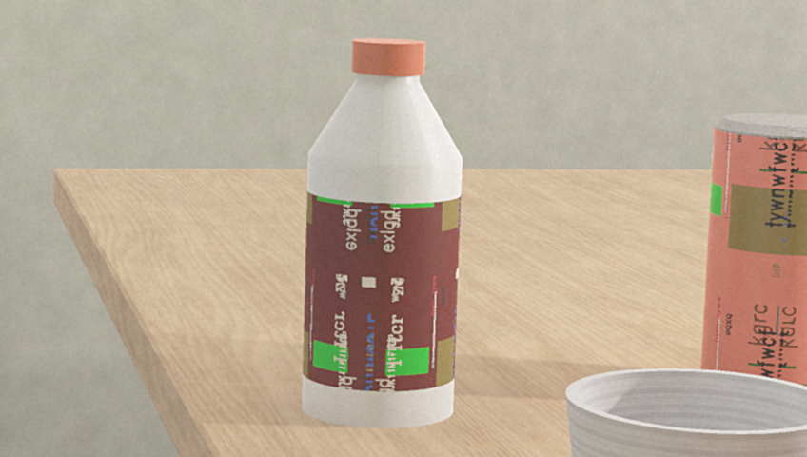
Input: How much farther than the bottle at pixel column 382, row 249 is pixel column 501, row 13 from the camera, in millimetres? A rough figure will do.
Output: The front-to-back separation from the bottle at pixel column 382, row 249 back to pixel column 501, row 13 is 3073 millimeters.
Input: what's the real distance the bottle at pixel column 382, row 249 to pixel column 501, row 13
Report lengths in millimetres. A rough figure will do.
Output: Going straight from the bottle at pixel column 382, row 249 to pixel column 501, row 13 covers 3108 millimeters.
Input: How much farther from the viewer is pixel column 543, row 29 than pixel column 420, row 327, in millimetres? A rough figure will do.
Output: Seen from the camera, pixel column 543, row 29 lies further off than pixel column 420, row 327 by about 3127 millimeters.
